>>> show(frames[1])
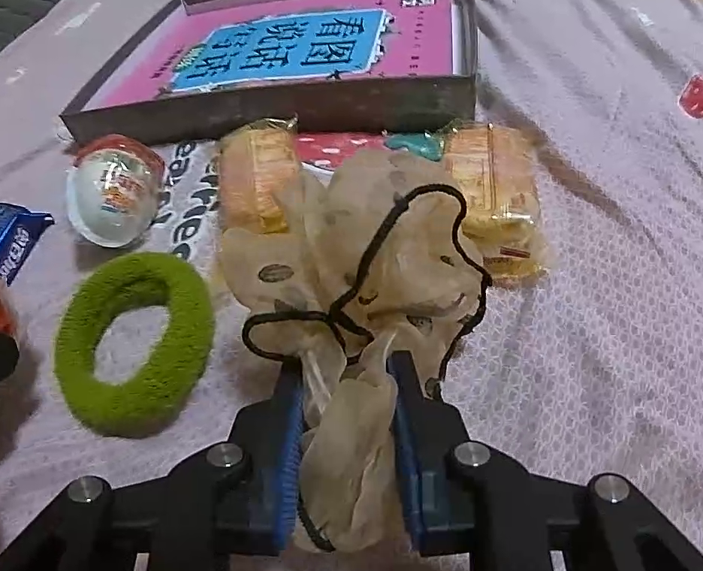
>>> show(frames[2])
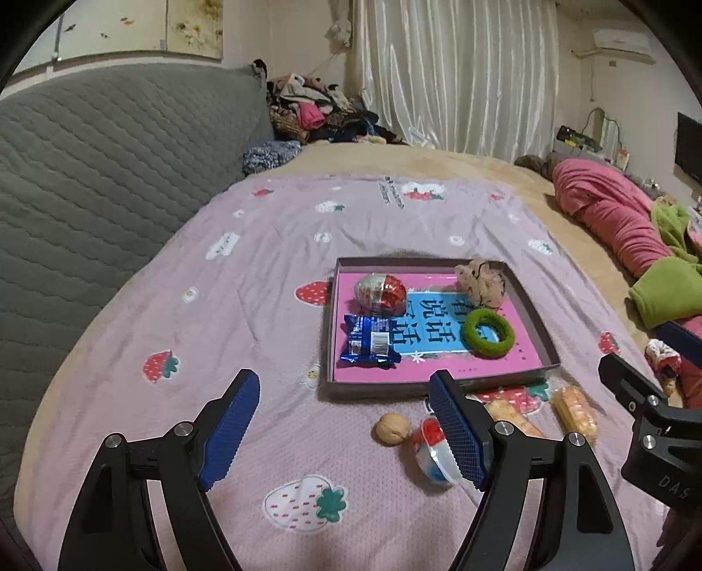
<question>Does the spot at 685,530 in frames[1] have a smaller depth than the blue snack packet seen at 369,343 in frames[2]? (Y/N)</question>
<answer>Y</answer>
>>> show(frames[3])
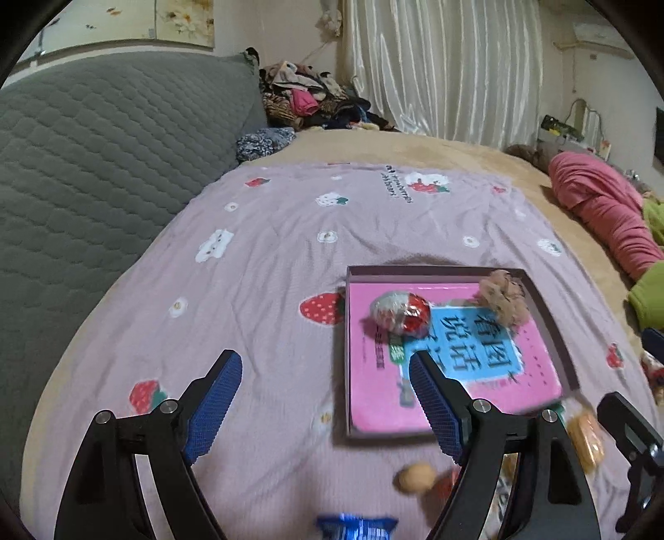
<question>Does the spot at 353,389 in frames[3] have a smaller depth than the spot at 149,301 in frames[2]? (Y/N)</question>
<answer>Y</answer>
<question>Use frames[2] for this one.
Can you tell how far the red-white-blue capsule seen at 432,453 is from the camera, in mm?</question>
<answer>200</answer>
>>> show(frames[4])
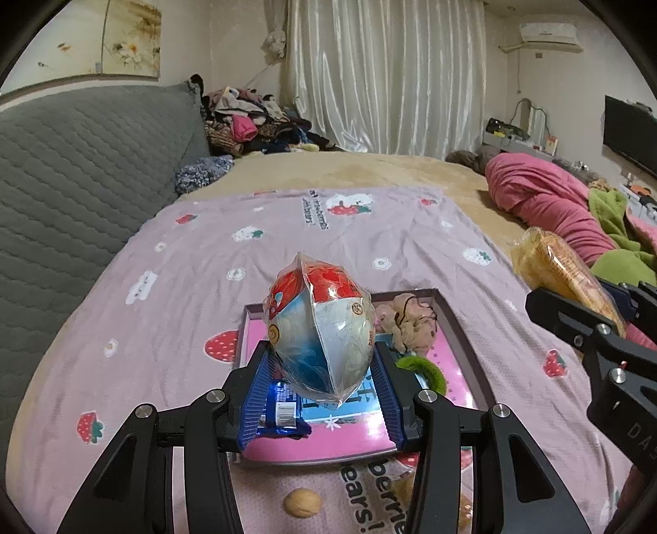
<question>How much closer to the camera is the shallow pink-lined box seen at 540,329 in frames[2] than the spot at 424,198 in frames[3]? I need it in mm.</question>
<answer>238</answer>
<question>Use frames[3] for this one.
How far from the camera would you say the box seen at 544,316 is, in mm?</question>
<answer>283</answer>
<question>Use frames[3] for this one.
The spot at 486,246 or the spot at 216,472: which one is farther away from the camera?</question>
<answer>spot at 486,246</answer>
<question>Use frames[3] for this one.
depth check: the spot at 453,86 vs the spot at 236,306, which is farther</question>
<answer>spot at 453,86</answer>
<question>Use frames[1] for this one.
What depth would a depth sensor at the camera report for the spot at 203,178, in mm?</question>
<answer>255</answer>
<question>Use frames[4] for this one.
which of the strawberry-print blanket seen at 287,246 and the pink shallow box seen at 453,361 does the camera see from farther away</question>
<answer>strawberry-print blanket</answer>
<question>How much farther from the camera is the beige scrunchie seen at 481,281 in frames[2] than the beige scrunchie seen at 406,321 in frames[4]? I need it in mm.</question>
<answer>49</answer>
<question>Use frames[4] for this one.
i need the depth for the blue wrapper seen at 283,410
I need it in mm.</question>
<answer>246</answer>
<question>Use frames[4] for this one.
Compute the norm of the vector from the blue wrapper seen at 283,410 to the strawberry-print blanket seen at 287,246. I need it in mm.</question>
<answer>350</answer>
